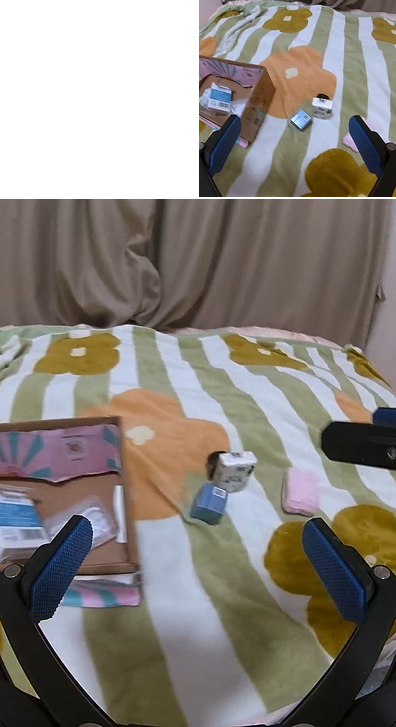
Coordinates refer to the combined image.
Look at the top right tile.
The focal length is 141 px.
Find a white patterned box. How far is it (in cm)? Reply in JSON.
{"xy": [322, 107], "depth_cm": 29.7}
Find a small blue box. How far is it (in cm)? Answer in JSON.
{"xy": [301, 119], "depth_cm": 31.0}
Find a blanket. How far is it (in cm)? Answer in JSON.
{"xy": [362, 64], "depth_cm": 39.4}
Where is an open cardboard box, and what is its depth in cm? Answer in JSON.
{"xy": [259, 96], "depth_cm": 31.5}
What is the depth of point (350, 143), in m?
0.266
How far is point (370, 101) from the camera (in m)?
0.326
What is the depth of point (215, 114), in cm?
37.8
